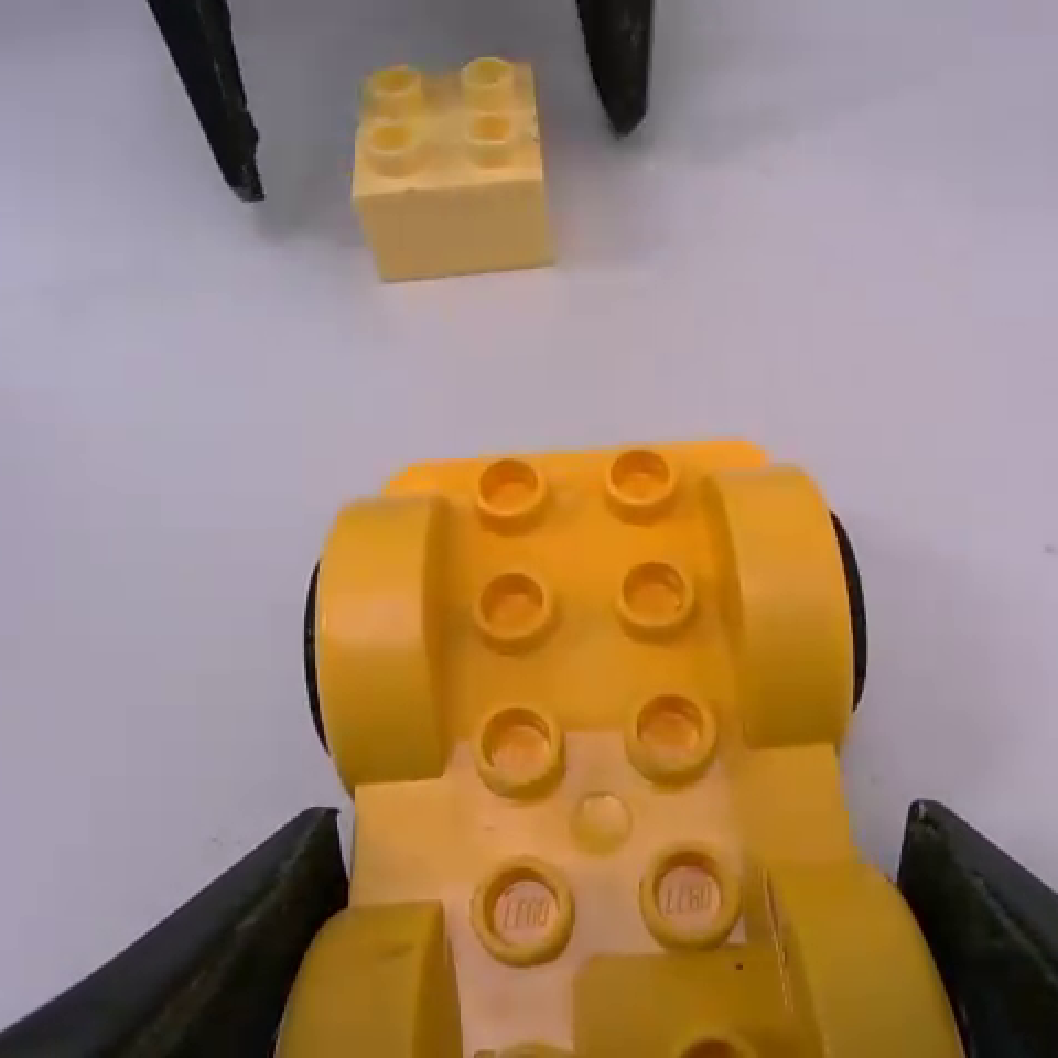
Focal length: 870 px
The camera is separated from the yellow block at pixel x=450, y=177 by 14 cm.
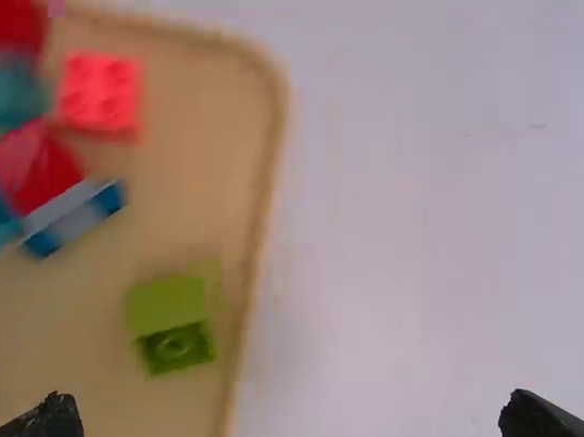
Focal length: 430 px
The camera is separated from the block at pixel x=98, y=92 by 19 cm.
